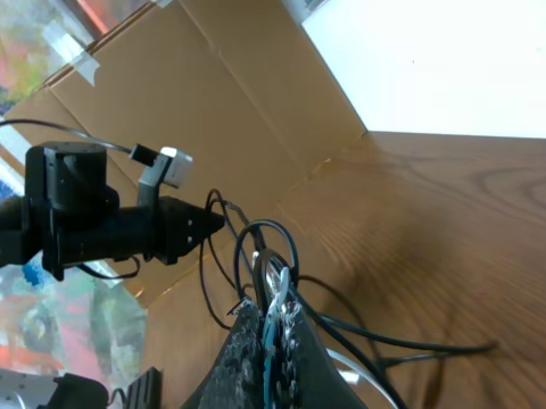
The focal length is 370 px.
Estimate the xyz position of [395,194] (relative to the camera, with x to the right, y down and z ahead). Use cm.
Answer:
(22.6, -1.8, 68.8)

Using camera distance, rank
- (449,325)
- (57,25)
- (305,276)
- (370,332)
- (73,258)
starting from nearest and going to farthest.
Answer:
(73,258) < (449,325) < (370,332) < (305,276) < (57,25)

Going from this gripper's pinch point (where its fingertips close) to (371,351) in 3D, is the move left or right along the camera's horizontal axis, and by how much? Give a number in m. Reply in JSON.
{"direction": "right", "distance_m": 0.118}

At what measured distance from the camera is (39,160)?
340 mm

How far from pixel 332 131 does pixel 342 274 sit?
0.558m

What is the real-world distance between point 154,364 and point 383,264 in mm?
503

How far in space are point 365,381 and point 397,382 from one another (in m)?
0.037

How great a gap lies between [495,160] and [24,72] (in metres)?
1.006

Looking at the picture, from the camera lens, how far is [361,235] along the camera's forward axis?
0.649 m

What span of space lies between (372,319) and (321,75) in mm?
727

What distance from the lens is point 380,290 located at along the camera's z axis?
511 mm

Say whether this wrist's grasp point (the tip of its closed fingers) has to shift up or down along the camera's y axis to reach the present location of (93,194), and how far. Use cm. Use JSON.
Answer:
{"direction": "up", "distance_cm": 4.4}

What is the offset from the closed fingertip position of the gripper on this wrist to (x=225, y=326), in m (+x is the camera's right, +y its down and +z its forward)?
(-0.084, 0.189, 0.579)

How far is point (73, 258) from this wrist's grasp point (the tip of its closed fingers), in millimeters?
330

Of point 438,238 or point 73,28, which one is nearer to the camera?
point 438,238

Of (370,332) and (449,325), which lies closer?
(449,325)

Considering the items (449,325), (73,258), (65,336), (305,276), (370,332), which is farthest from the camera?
(65,336)

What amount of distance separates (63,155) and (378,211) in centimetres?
51.9

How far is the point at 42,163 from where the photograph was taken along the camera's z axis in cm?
34.0

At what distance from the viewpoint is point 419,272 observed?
1.612ft

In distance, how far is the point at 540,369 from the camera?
0.314 meters

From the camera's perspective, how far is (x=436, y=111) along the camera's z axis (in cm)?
73.4

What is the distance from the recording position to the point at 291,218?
0.894m

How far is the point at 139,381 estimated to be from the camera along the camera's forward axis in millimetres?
673

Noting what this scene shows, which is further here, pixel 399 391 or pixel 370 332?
pixel 370 332

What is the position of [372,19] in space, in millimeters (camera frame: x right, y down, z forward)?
(194, -361, 718)

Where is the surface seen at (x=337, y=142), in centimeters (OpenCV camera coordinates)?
(18.3, -17.7, 105.6)
